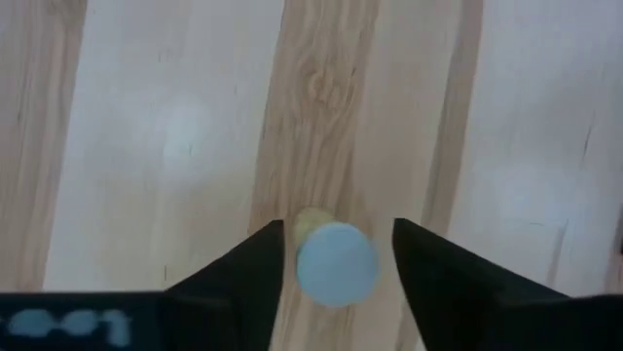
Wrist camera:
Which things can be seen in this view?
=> Two dark gripper fingers, a small object with a round pale top, and a wood-grain surface.
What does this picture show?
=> A dark two-fingered gripper is positioned around a small object with a round, pale blue-white top on a light wood-grain surface.
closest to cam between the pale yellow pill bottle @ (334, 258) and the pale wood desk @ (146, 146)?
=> The pale yellow pill bottle.
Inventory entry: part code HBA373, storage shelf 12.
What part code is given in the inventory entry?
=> HBA373
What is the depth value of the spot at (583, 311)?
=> 3.9 cm.
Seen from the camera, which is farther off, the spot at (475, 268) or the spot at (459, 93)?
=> The spot at (459, 93).
